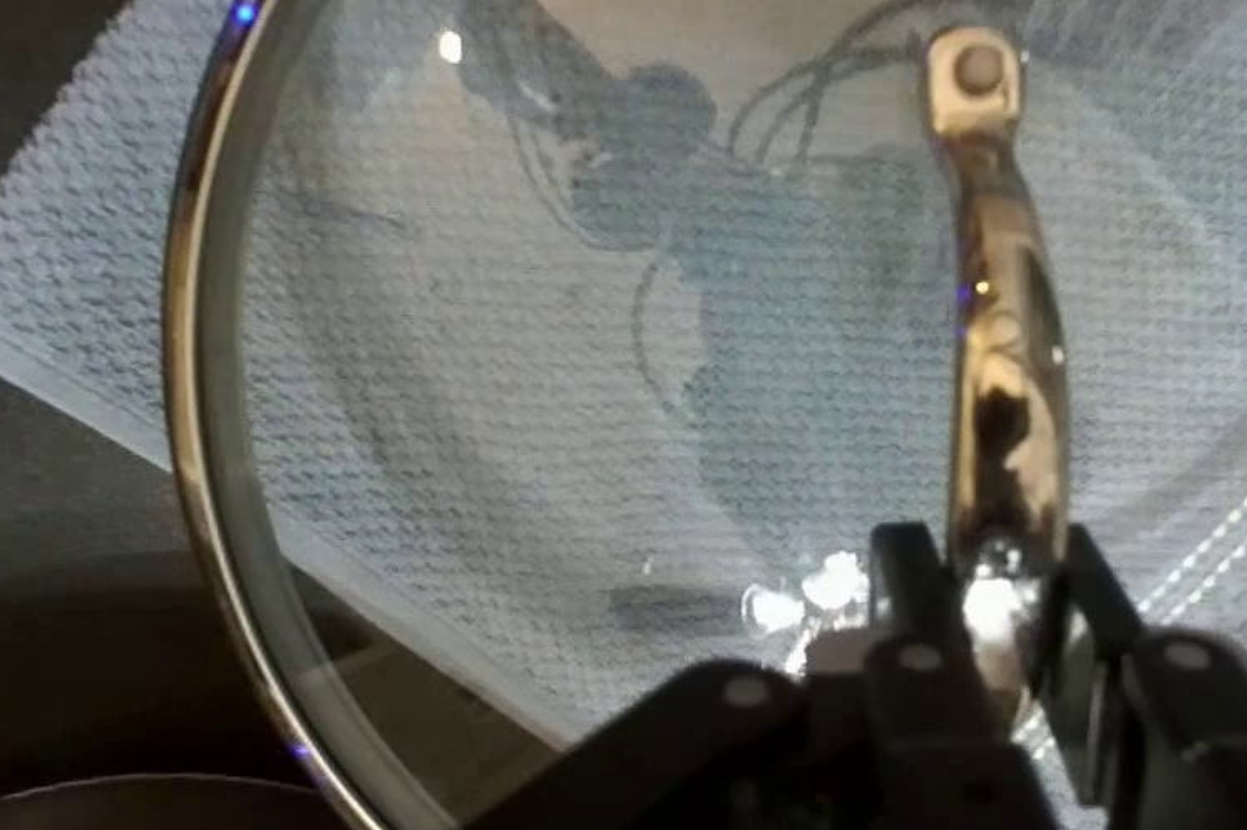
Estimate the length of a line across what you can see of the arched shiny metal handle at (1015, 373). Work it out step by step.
Real span ≈ 1.4 cm
Edge pixels: (955, 377), (1063, 371)
Span in pixels = √((1063 − 955)² + (377 − 371)²) = 108 px
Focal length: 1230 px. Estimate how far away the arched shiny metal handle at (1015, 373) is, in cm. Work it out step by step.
Distance from the camera = focal length × real span ÷ span in pixels = 1230 × 1.4 ÷ 108 = 15.9 cm
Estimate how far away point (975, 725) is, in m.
0.116
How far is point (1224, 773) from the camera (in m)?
0.102
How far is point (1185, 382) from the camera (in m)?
0.323
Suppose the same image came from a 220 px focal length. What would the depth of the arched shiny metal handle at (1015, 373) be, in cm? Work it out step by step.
Distance from the camera = focal length × real span ÷ span in pixels = 220 × 1.4 ÷ 108 = 2.9 cm
